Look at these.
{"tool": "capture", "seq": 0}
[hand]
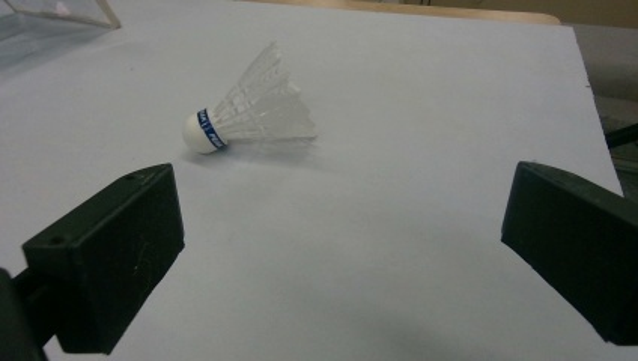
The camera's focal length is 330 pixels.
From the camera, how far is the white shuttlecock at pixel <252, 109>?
~202 mm.
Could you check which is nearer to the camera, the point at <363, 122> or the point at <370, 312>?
The point at <370, 312>.
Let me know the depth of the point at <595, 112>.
~216 mm.
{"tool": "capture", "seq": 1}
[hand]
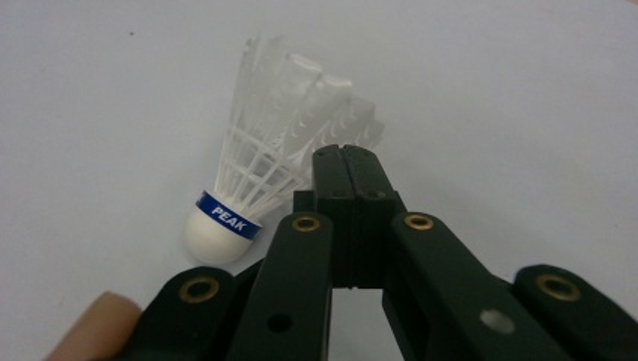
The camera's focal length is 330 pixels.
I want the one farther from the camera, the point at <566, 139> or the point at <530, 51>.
The point at <530, 51>.
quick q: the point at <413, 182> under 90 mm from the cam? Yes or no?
No.
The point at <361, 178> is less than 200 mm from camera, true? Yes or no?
Yes.
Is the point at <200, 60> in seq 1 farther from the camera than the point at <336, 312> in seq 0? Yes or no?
Yes.
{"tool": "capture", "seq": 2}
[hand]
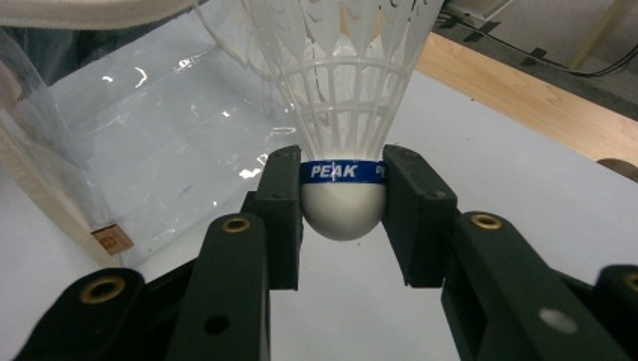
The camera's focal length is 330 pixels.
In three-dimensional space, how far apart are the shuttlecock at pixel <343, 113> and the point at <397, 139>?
~245 mm.
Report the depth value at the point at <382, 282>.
~256 mm.
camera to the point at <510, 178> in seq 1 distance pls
~157 mm.
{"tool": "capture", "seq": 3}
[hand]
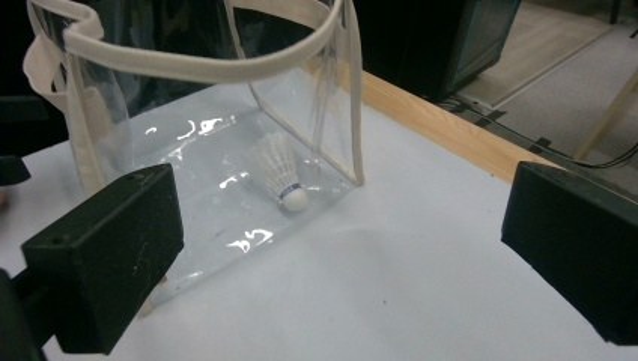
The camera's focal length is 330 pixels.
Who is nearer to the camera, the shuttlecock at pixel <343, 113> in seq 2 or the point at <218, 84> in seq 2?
The shuttlecock at pixel <343, 113> in seq 2.
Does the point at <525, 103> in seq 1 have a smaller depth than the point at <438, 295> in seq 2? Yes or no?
Yes.
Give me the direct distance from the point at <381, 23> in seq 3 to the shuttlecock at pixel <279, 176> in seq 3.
~1289 mm.
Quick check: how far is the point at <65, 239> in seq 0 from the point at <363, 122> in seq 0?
~193 mm.
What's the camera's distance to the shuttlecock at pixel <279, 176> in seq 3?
~377 mm.
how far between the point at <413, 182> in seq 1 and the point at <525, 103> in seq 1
~85 mm.
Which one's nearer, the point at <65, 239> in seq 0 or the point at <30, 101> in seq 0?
The point at <65, 239> in seq 0.
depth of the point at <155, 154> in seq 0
~217 mm.
